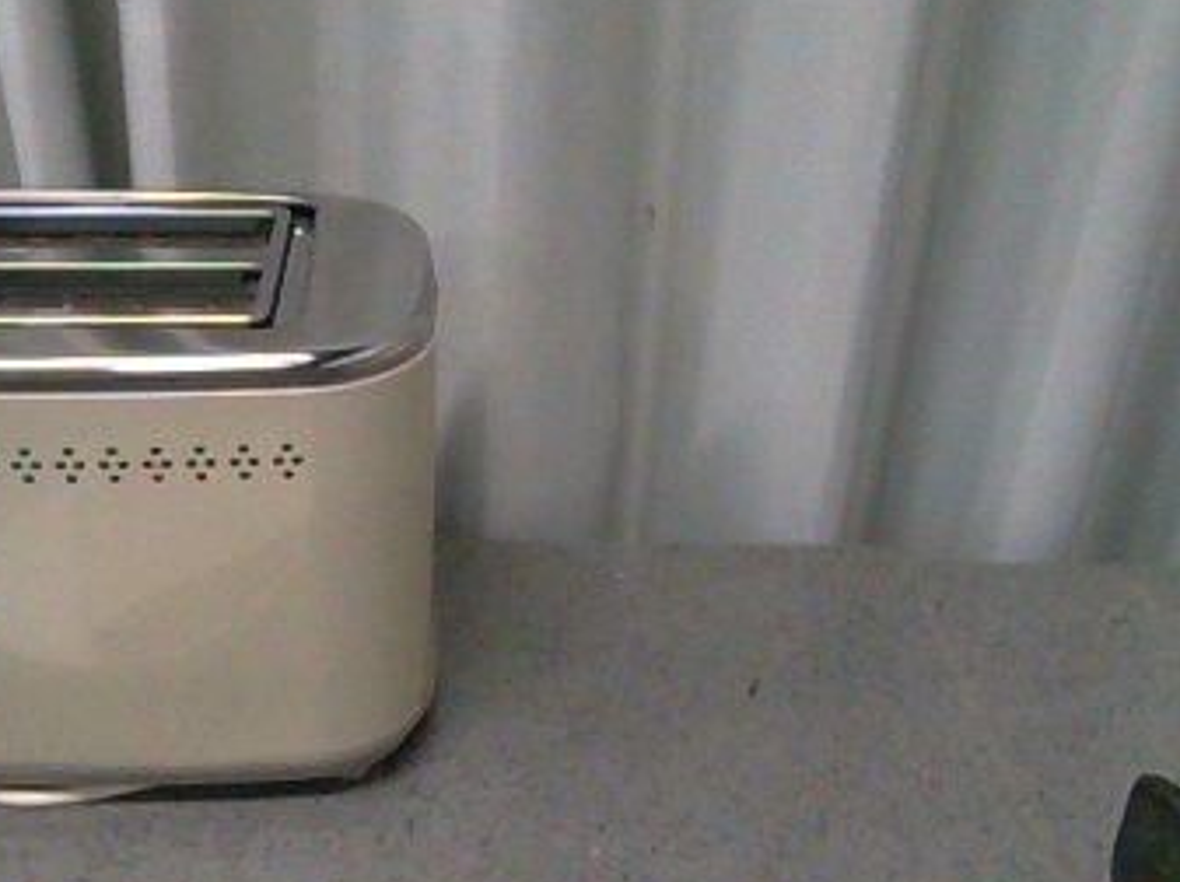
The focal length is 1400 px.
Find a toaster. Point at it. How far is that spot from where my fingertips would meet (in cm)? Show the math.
Where the fingertips would meet: pixel (510, 813), depth: about 10.0 cm
Toaster: pixel (61, 467), depth: about 42.7 cm
Forward = object depth - fingertip depth = 42.7 - 10.0 = 32.7 cm
Right of the fingertips: about -11.2 cm
Down from the fingertips: about -3.3 cm
Straight-line distance = sqrt(forward^2 + right^2 + down^2) = sqrt(32.7^2 + (-11.2)^2 + (-3.3)^2) = 34.7 cm
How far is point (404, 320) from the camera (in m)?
0.434
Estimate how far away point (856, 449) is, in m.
0.639
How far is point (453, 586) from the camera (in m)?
0.630
